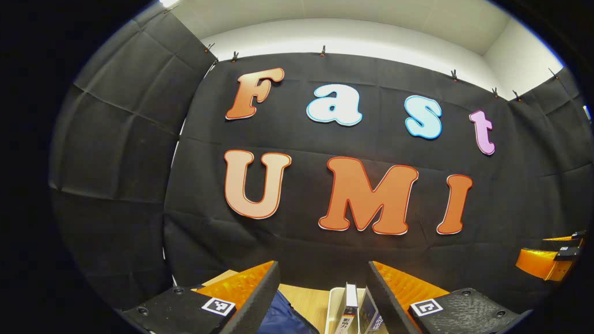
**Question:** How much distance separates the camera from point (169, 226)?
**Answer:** Maybe 30.5 inches.

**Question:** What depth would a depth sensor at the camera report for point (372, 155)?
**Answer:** Around 28.2 inches.

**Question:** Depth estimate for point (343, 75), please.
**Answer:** About 32.1 inches.

